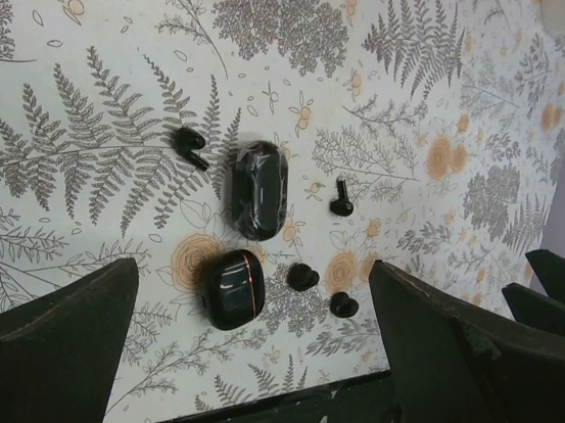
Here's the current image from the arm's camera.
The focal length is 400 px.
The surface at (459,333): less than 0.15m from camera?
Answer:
yes
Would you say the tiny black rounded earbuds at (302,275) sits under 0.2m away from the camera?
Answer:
no
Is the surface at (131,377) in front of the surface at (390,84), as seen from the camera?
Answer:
yes
